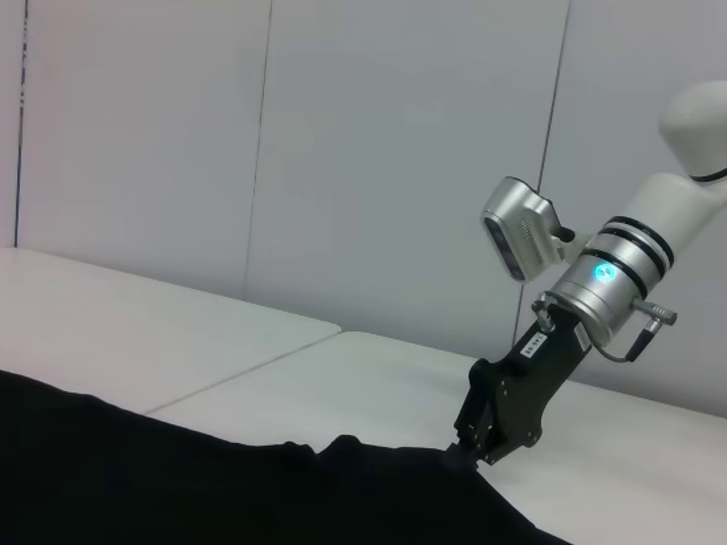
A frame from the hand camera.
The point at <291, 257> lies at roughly 1.010 metres from the camera.
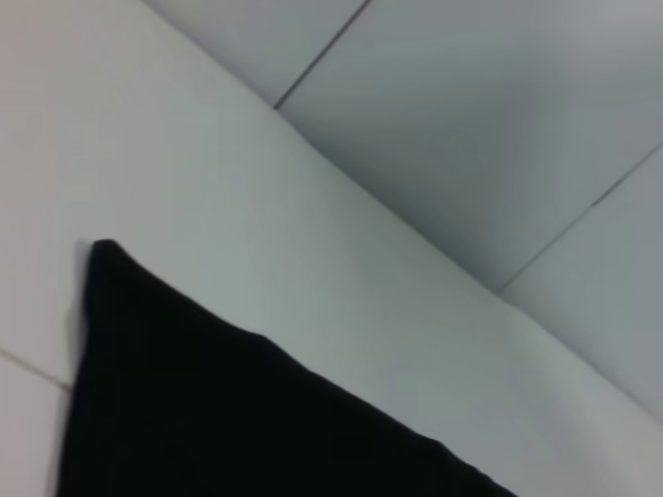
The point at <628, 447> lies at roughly 0.860 metres from the camera.
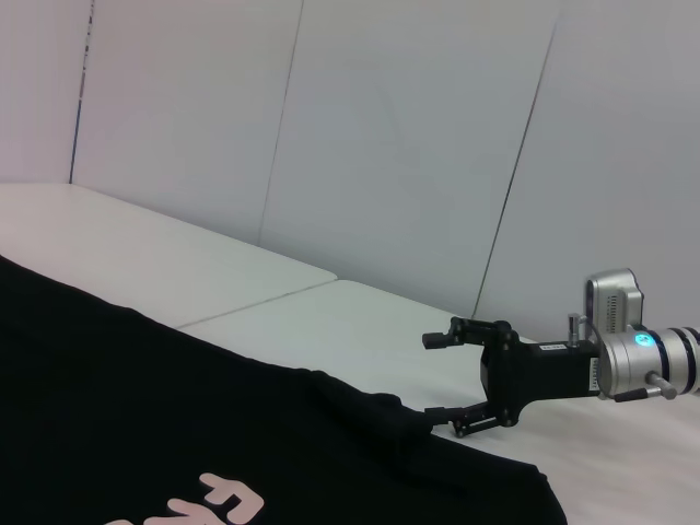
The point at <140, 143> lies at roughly 1.078 metres from the camera.
